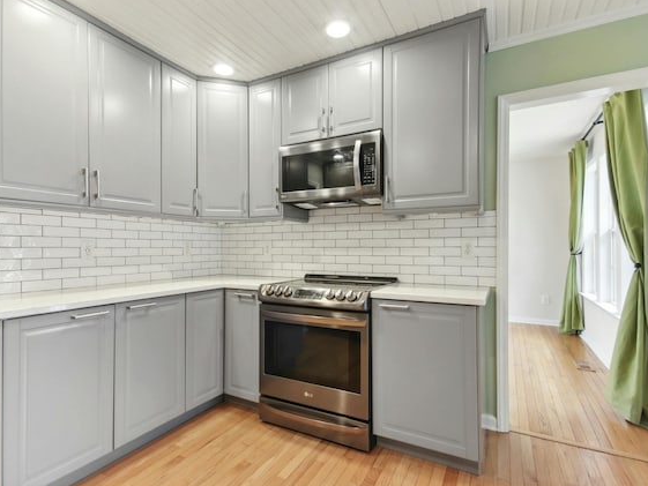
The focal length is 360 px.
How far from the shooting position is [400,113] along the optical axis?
2372 millimetres

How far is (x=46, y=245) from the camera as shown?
212 centimetres

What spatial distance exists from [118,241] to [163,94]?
3.68ft

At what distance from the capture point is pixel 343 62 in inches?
101

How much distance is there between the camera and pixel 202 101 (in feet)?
9.34

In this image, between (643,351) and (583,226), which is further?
(583,226)

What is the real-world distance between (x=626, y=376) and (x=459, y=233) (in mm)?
1533

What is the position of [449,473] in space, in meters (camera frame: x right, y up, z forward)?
(0.67, -1.24, 1.97)

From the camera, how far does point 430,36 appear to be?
229cm

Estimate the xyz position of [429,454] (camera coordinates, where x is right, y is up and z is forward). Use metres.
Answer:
(0.60, -1.21, 2.08)

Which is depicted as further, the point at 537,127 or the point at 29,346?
the point at 537,127

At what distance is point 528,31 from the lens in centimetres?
232

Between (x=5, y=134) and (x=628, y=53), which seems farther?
(x=628, y=53)

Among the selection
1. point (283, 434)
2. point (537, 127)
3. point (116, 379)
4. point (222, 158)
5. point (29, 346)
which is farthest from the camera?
point (537, 127)

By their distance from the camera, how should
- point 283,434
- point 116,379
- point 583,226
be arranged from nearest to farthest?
point 116,379 → point 283,434 → point 583,226

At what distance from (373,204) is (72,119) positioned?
2.04 m

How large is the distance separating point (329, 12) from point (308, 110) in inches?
28.3

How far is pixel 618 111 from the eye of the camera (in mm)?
2760

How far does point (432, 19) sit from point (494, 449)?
8.62 feet

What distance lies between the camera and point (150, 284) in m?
2.59

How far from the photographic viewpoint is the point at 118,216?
255 centimetres

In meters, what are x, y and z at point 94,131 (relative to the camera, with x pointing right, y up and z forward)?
(-1.37, 0.67, 2.08)

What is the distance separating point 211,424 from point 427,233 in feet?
6.64
